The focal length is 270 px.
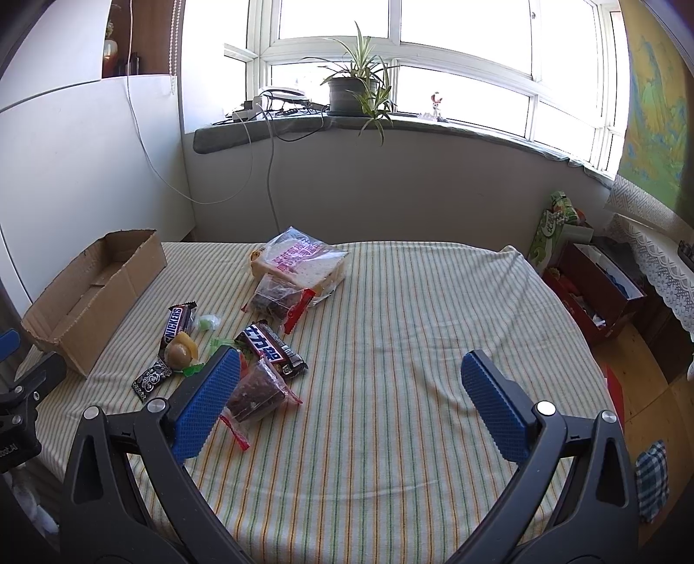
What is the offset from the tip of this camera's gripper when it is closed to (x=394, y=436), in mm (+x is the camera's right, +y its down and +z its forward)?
(36, 94, 55)

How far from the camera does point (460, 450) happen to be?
16.8 centimetres

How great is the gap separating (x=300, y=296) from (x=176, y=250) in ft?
0.98

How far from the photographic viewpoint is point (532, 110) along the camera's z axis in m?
1.10

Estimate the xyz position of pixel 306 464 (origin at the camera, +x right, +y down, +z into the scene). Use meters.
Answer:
(-0.032, 0.144, 0.164)

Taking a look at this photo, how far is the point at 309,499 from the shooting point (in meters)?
0.14

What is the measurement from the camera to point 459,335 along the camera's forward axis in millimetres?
274

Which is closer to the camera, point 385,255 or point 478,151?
point 385,255

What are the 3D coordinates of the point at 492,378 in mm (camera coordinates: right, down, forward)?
(50, 36, 79)

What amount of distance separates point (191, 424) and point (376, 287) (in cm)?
29.7

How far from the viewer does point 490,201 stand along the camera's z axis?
28.63 inches

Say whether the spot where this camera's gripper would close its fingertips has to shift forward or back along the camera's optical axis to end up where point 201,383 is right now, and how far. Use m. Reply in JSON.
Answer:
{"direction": "back", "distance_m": 0.054}

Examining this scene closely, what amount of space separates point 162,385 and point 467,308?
360 mm

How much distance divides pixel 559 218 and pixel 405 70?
42.59 inches

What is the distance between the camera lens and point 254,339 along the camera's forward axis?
0.24 m

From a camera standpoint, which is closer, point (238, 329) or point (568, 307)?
point (238, 329)

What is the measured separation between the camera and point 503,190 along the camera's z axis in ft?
2.31

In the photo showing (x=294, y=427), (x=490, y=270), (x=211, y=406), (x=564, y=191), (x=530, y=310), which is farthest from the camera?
(x=564, y=191)

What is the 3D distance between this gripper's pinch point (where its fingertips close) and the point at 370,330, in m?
0.16

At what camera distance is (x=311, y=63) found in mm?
1097

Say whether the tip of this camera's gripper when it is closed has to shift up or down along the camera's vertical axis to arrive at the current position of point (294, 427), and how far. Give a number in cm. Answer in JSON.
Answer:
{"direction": "down", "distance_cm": 8.9}

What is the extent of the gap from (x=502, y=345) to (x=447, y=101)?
1.42 m

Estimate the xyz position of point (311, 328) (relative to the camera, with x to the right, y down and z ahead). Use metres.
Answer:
(-0.041, 0.059, 0.288)

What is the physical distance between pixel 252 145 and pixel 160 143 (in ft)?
0.91

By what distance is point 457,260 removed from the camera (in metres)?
0.39

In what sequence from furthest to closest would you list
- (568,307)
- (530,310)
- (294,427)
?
(568,307)
(530,310)
(294,427)

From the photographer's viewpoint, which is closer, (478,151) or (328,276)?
(328,276)
